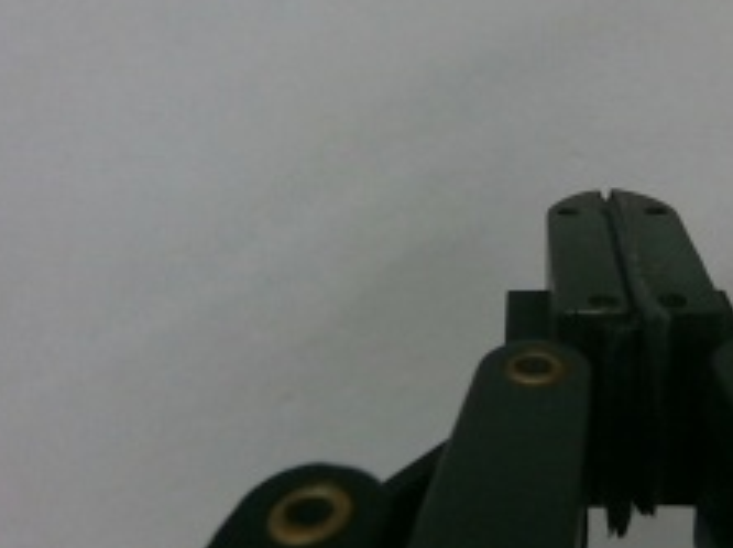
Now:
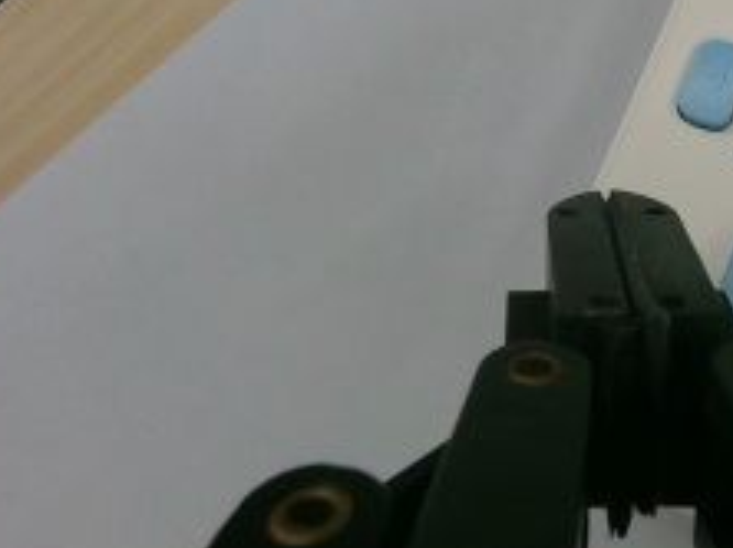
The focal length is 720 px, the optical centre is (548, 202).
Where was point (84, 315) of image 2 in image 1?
out of view
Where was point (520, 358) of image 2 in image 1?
on the gripper
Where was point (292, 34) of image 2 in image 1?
out of view
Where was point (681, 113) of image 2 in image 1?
out of view
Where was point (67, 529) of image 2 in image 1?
out of view
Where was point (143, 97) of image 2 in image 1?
out of view
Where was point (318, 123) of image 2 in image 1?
out of view
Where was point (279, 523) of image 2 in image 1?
on the gripper
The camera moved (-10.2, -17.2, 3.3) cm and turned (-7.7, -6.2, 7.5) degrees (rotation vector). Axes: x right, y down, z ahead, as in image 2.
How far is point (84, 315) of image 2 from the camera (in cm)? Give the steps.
In image 1: out of view, so can't triangulate
Depth: about 20.9 cm
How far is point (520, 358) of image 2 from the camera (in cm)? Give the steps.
In image 1: it moves with the camera, so can't triangulate
Depth: about 7.3 cm
